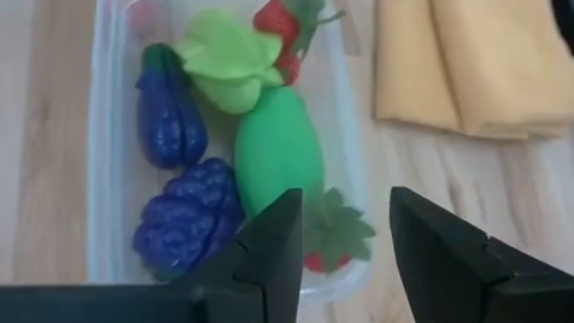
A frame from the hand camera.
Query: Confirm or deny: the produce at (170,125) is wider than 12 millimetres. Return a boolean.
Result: true
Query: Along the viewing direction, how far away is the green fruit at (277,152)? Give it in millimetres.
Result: 192 millimetres
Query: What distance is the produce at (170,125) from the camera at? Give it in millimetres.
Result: 190 millimetres
